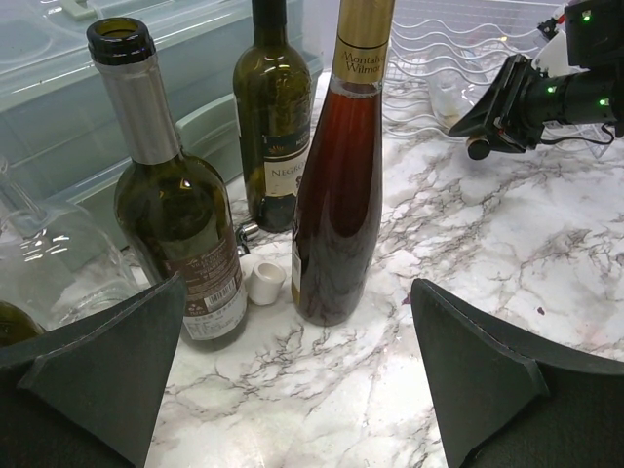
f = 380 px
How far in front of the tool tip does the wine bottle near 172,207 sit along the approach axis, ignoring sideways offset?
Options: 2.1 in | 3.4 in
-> 3.4 in
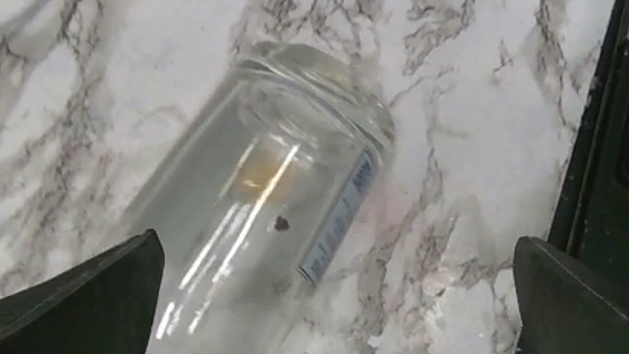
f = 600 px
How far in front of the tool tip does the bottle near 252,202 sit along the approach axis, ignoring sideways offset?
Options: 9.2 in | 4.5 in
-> 4.5 in
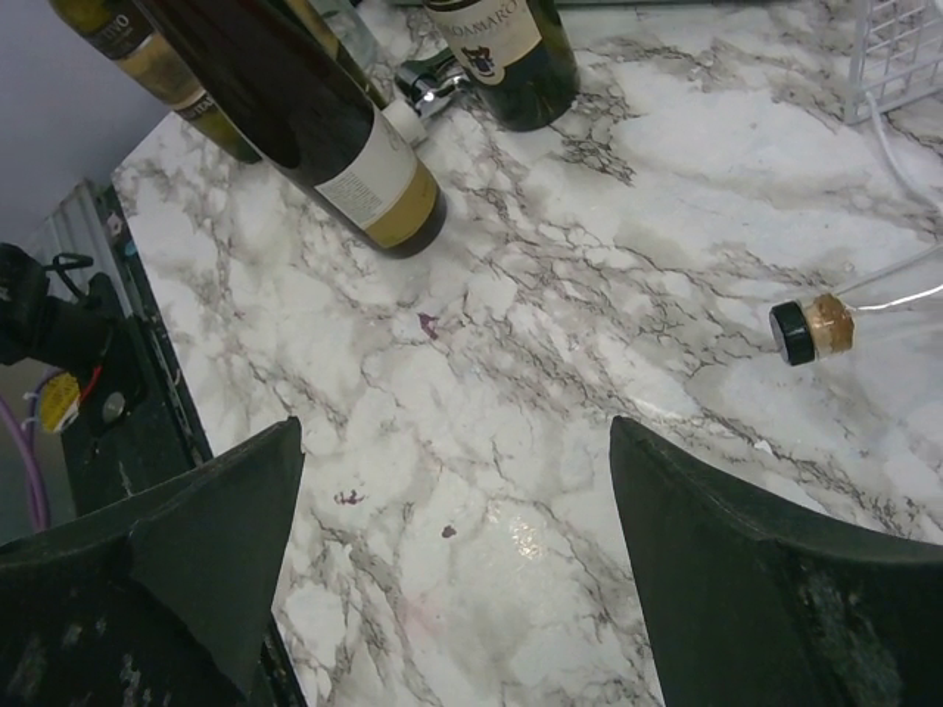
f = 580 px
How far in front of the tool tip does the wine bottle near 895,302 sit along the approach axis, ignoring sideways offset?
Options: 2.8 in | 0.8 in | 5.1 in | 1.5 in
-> 5.1 in
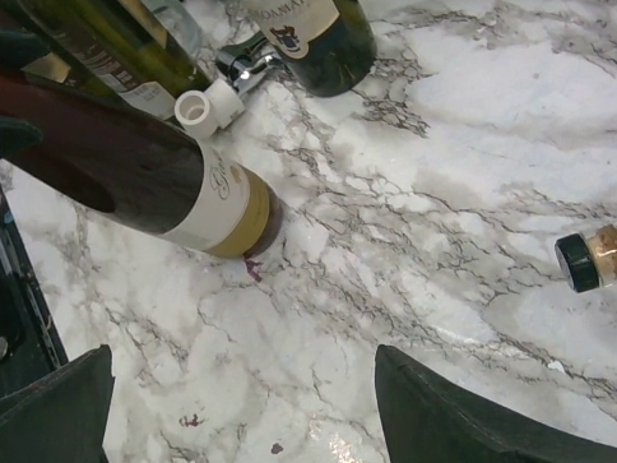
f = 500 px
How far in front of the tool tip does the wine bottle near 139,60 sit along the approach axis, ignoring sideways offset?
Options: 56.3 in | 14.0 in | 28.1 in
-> 14.0 in
